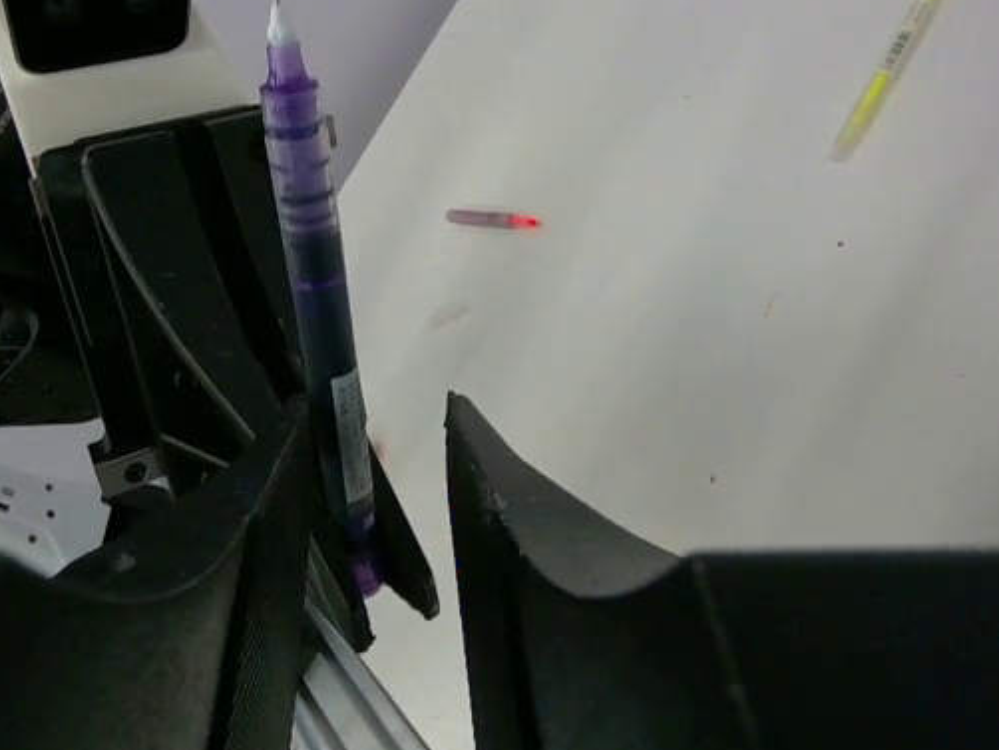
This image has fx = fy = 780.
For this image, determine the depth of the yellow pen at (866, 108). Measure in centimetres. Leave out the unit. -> 42
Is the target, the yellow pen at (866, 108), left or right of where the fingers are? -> right
